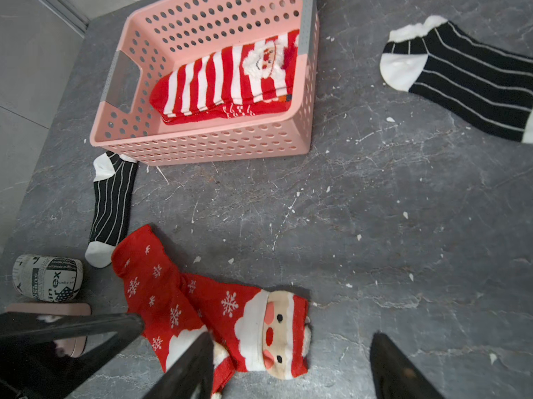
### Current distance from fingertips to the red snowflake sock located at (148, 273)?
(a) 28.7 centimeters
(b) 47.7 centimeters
a

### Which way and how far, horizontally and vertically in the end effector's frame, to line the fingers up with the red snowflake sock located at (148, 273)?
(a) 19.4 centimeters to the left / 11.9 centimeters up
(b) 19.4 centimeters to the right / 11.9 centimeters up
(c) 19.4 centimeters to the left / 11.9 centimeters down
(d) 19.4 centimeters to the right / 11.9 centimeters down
c

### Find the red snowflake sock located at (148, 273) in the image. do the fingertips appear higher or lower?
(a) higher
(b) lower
b

